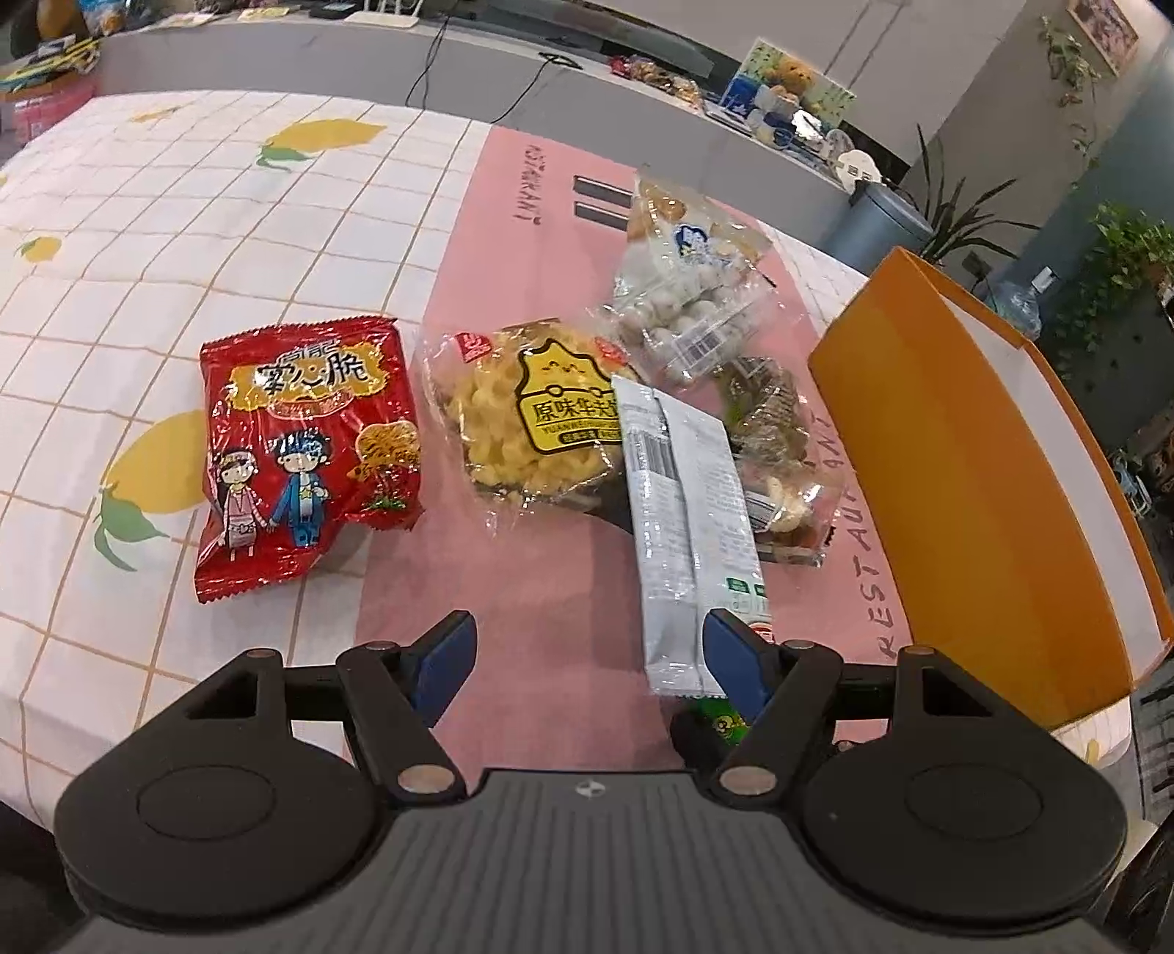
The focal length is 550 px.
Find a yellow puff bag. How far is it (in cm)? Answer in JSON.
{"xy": [535, 418], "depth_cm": 20.2}
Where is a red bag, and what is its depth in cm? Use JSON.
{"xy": [308, 448], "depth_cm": 16.7}
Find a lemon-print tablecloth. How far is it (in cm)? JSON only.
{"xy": [183, 219], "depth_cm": 23.4}
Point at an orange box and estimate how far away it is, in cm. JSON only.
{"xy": [976, 470], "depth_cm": 22.5}
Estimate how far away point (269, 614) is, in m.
0.156
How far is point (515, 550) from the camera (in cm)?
20.2
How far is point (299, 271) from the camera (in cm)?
24.2
